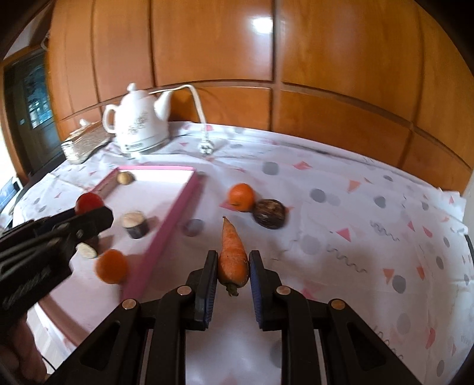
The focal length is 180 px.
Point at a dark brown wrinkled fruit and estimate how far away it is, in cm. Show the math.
Position in the image: (269, 213)
Edge pixels: (252, 214), (285, 214)
Apparent size = 285 - 252 = 33 px
Actual size ≈ 4.4 cm
Distance from the camera = focal length × actual size / apparent size = 180 × 4.4 / 33 = 24.0 cm
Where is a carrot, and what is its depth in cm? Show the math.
Position in the image: (233, 266)
Edge pixels: (219, 256), (247, 256)
Apparent size = 247 - 219 = 28 px
Actual size ≈ 1.7 cm
Distance from the camera = focal length × actual size / apparent size = 180 × 1.7 / 28 = 10.9 cm
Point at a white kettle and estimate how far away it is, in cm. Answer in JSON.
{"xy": [140, 120], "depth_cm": 36.4}
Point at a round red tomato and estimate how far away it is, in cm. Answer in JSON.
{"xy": [89, 201], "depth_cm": 11.3}
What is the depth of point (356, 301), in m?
0.151
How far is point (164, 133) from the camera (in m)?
0.441
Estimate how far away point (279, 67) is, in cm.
32.6
